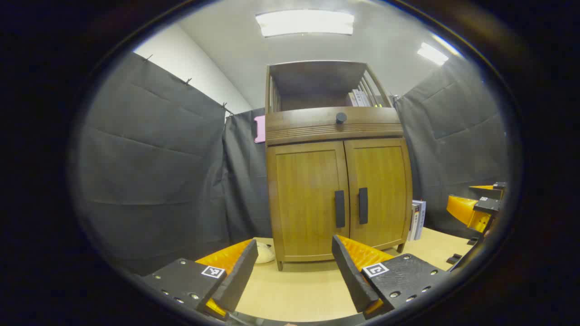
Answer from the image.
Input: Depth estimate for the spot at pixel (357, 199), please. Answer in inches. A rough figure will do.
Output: 12 inches
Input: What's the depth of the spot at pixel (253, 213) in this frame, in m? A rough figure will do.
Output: 1.02 meters
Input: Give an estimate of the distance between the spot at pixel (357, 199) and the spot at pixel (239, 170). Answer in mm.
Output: 925 millimeters
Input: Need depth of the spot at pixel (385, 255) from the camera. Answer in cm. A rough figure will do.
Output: 7 centimeters
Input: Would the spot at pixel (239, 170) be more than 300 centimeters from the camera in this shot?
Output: No
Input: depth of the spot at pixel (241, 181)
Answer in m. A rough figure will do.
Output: 1.05 meters
